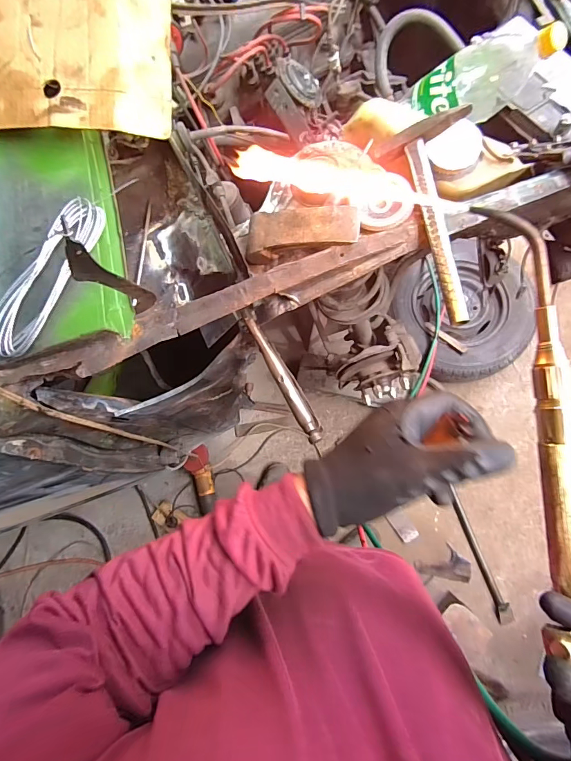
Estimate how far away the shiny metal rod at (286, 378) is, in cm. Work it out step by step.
Edge pixels: (246, 309), (319, 441)
True span ≈ 19.3 cm
Apparent span = √((319 - 246)² + (441 - 309)²) = 151 px
Focal length ≈ 390 px
Depth = focal length × true span / apparent span = 390 × 19.3 / 151 = 49.8 cm
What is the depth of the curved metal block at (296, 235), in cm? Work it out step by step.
Edge pixels: (247, 240), (359, 224)
True span ≈ 15.0 cm
Apparent span = √((359 - 247)² + (240 - 224)²) = 113 px
Depth = focal length × true span / apparent span = 390 × 15.0 / 113 = 51.8 cm
